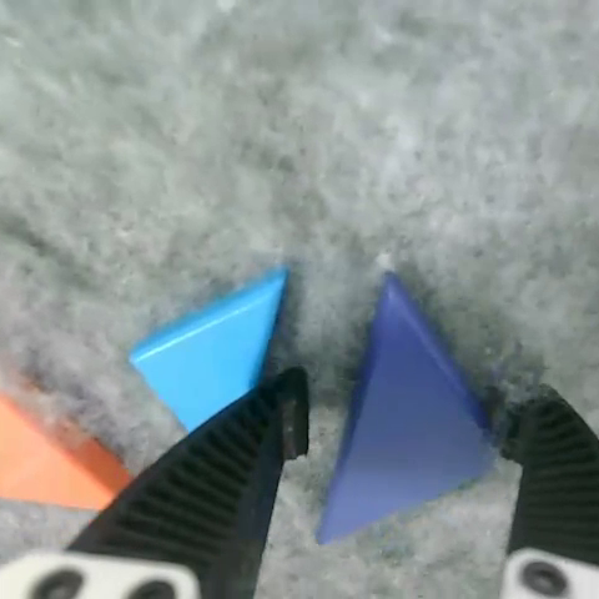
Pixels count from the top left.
If I crop a thin strip at a time from the left side, which of the dark blue triangle at column 407, row 388 or the light blue triangle at column 215, row 351 stays in the picture longer?
[A] the light blue triangle [B] the dark blue triangle
[B] the dark blue triangle
If the dark blue triangle at column 407, row 388 were stacked directly on top of the light blue triangle at column 215, row 351, which way would the dark blue triangle at column 407, row 388 have to shift sideways in the image: left or right?
[A] right [B] left
[B] left
